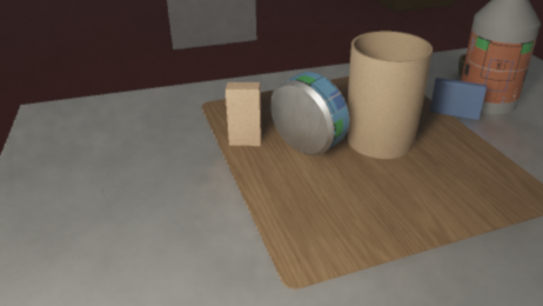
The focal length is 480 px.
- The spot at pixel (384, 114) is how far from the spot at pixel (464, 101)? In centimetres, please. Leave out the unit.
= 14.5
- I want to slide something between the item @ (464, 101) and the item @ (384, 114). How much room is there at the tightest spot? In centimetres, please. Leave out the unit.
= 5.4
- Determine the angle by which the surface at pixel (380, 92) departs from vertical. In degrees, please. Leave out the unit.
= 1
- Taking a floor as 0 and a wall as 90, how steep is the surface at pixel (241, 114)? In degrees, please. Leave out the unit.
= 90
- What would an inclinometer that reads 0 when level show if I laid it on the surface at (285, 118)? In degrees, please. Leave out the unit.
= 90
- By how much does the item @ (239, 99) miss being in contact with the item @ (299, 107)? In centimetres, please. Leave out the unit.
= 1.1
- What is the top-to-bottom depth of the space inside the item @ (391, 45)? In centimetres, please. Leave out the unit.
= 10.7
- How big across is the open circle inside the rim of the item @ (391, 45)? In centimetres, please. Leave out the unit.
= 7.4
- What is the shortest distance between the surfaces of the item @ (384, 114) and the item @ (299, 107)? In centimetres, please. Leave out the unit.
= 1.1
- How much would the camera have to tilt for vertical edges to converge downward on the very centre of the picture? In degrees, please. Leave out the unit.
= 54
